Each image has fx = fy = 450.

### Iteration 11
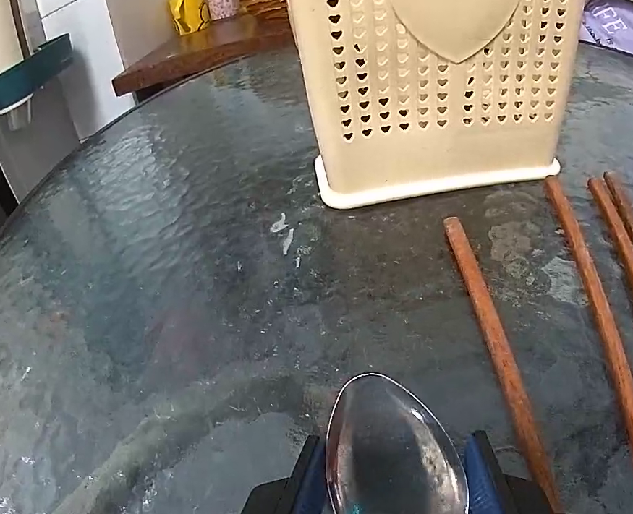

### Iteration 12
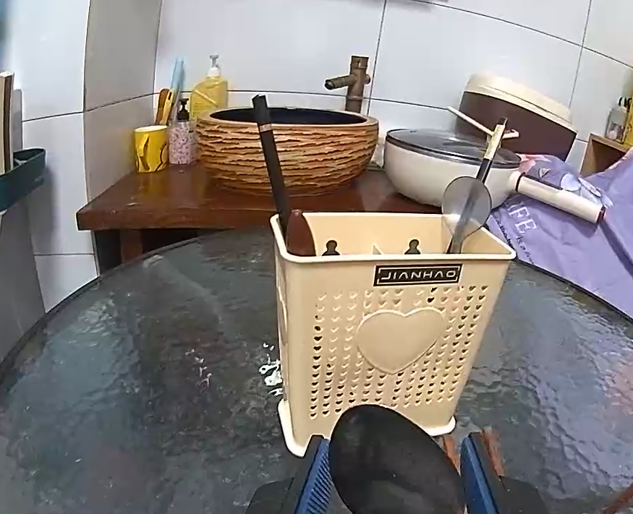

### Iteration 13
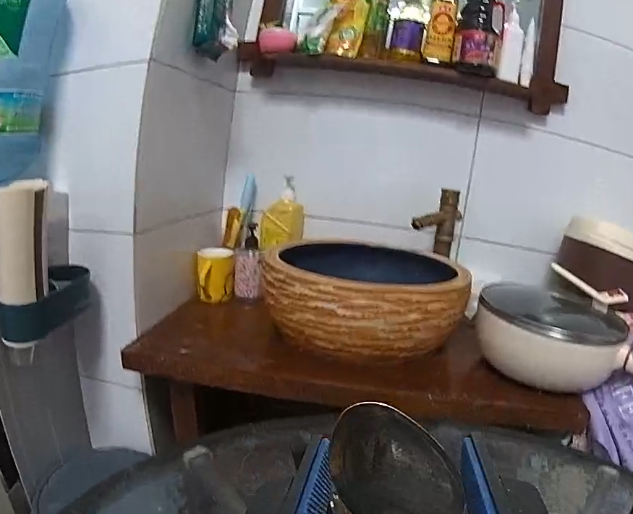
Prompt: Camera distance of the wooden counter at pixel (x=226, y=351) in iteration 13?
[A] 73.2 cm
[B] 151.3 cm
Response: A

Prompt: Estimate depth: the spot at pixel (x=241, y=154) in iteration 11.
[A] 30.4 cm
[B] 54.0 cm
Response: A

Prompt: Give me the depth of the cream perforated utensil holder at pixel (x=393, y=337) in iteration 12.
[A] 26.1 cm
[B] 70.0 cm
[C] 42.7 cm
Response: A

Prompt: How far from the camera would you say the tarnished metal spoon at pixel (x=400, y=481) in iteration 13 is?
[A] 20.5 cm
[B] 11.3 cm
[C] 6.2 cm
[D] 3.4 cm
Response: B

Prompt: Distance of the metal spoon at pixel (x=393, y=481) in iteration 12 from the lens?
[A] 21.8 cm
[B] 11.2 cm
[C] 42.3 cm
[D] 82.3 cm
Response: B

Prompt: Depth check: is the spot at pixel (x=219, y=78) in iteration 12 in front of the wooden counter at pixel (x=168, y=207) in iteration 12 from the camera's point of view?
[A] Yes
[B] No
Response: B

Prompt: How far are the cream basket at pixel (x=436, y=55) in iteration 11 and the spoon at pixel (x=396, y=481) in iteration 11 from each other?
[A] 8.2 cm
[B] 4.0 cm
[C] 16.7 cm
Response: C

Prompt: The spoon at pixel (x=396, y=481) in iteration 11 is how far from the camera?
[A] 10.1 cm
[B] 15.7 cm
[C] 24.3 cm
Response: A

